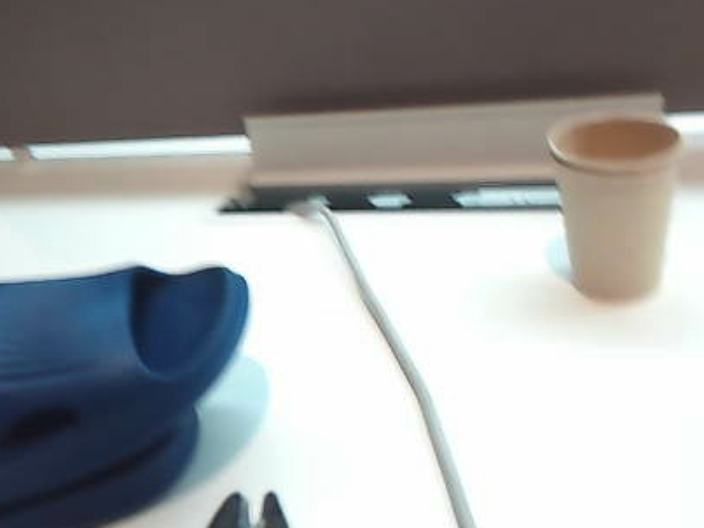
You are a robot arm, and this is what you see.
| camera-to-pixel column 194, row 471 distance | 42.9 cm |
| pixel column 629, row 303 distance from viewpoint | 49.8 cm |
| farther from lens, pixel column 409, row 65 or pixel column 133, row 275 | Pixel column 409, row 65 |
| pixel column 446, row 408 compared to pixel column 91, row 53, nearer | Pixel column 446, row 408 |
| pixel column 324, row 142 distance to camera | 73.8 cm |
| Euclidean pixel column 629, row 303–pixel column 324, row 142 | 33.9 cm |
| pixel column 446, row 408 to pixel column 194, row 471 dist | 13.8 cm |
